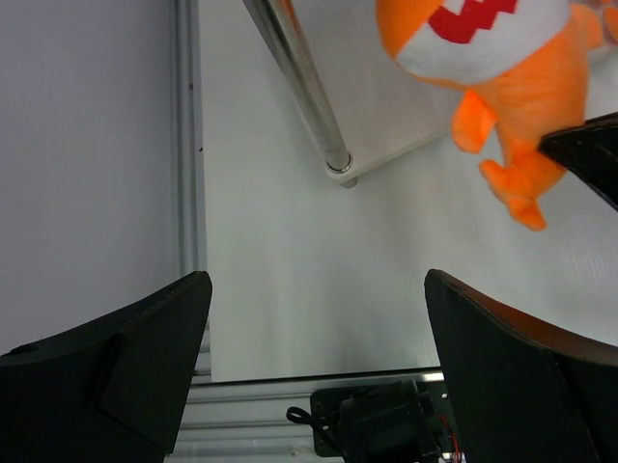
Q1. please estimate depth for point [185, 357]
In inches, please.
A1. I'd say 4.9 inches.

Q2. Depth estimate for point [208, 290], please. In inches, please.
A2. The camera is 5.9 inches from point [208, 290].

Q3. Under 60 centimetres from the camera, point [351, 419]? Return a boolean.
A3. True

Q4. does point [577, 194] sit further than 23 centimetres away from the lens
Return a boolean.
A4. True

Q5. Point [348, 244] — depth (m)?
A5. The depth is 0.468 metres.

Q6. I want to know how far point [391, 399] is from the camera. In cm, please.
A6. It's roughly 30.7 centimetres from the lens.

